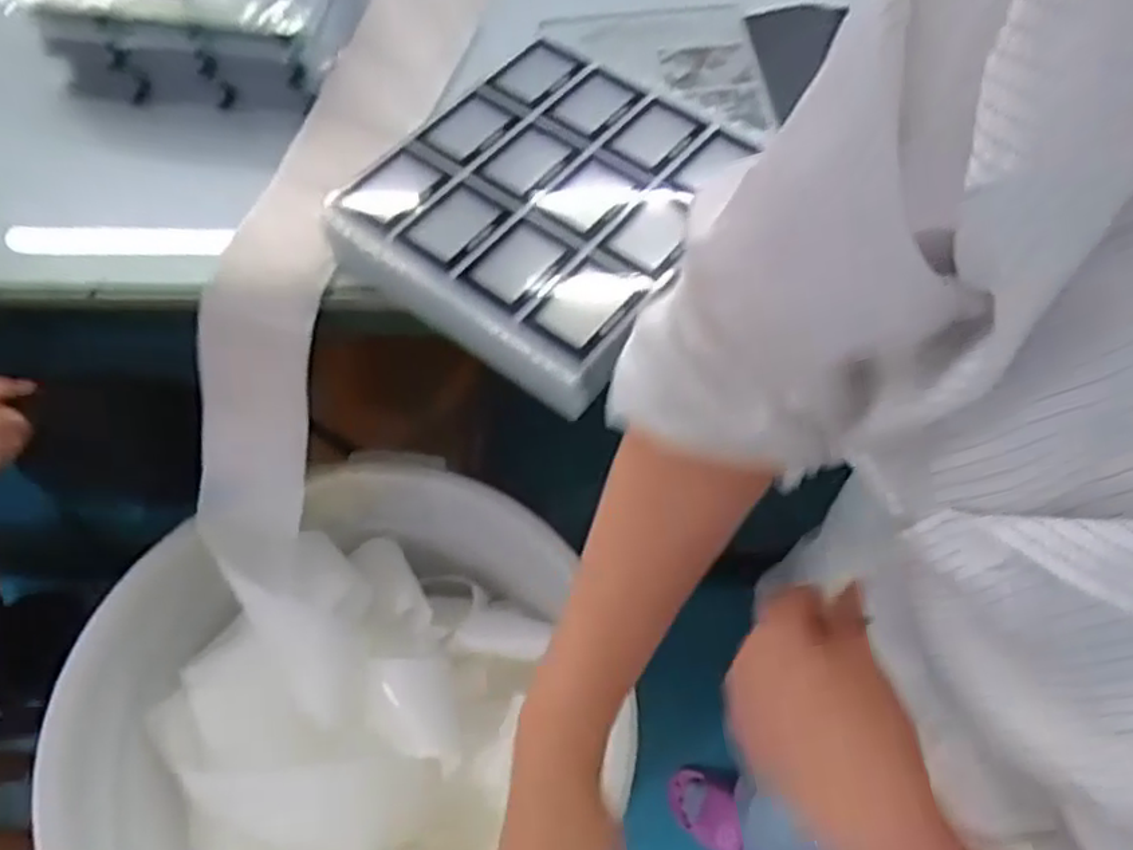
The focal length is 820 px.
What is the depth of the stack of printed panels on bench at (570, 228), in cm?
71.0
